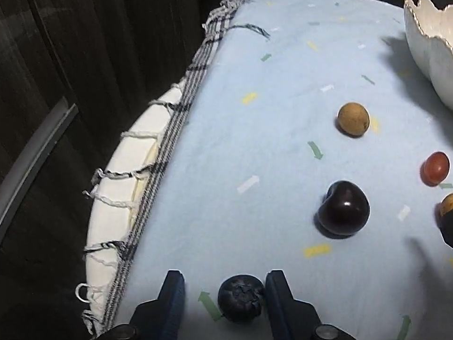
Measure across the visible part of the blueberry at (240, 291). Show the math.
True size: about 2.2 cm
Opposite edges: (238, 323), (242, 274)
Size in pixels = sqrt((242 - 238)^2 + (323 - 274)^2) = 49 px
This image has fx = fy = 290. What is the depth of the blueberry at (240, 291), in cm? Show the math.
Distance = focal length * true size / size in pixels = 290 * 2.2 / 49 = 13.0 cm
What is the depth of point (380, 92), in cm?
20.9
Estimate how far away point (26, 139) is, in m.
0.258
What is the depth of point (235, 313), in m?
0.119
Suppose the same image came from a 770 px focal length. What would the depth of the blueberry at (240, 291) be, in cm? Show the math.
Distance = focal length * true size / size in pixels = 770 * 2.2 / 49 = 34.6 cm
